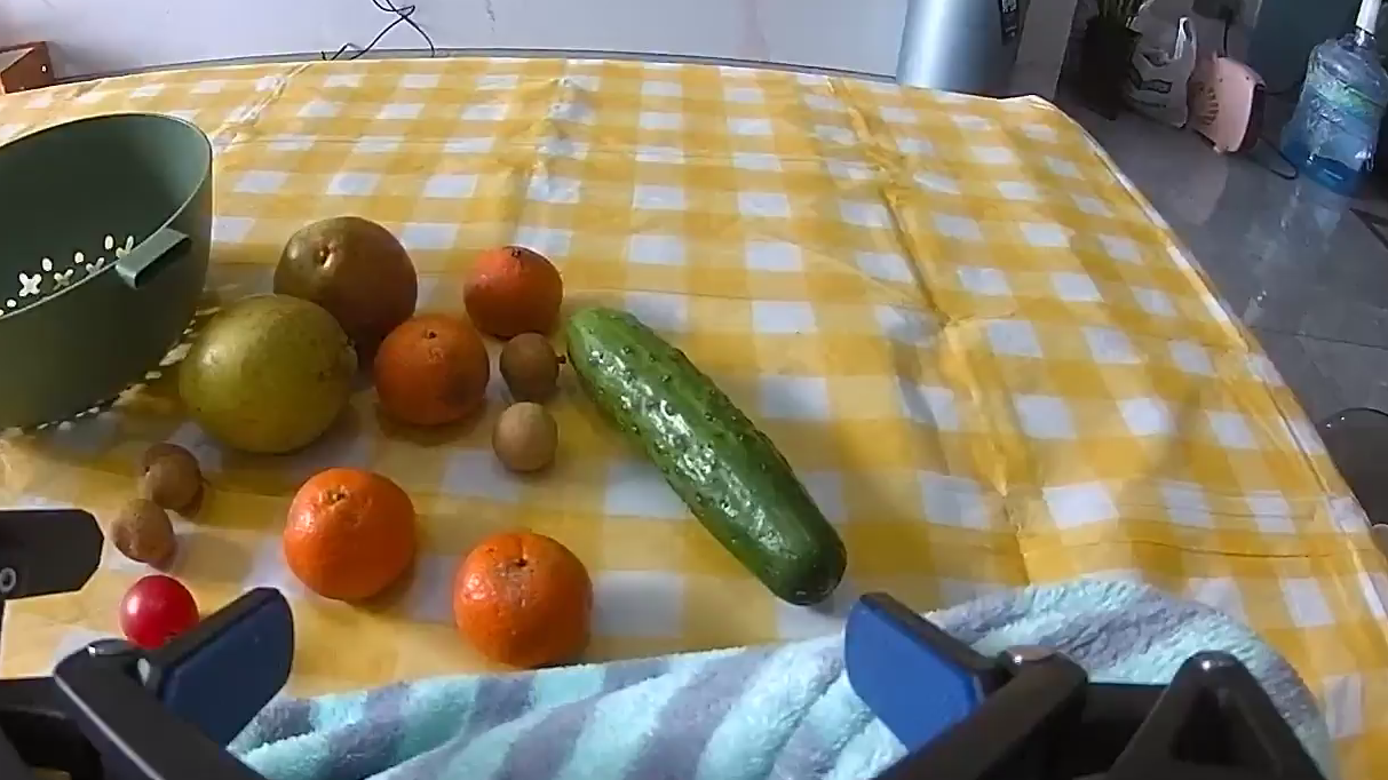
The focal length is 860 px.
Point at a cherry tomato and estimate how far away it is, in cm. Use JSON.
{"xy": [156, 607], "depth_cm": 25.8}
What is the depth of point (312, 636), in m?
0.277
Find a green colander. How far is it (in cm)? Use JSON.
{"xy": [60, 299], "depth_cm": 28.8}
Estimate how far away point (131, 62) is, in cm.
179.7
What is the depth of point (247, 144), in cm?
55.5
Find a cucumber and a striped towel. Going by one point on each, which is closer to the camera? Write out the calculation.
Cucumber: pixel (702, 443), depth ≈ 30.0 cm
Striped towel: pixel (766, 737), depth ≈ 15.0 cm
Compare the depths: 15.0 < 30.0
Closer to the camera: striped towel
